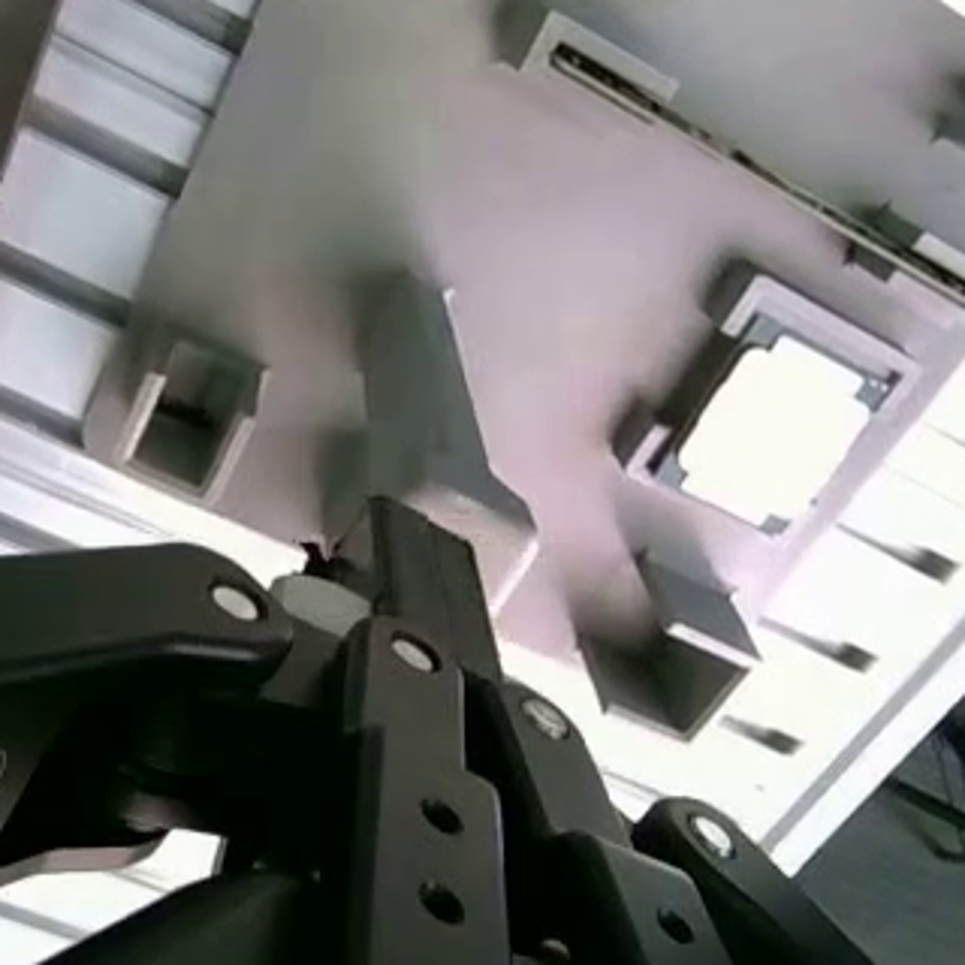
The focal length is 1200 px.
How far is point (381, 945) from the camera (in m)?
0.077
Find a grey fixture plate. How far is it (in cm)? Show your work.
Pixel: (375, 143)
Edge pixels: (228, 95), (929, 396)
Size in the image = sqrt((929 - 228)**2 + (396 - 95)**2) = 763 px
Physical size ~ 21.5 cm
Distance = focal length * physical size / size in the image = 1200 * 21.5 / 763 = 33.8 cm
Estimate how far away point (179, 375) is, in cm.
33.0
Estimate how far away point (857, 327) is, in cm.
32.2
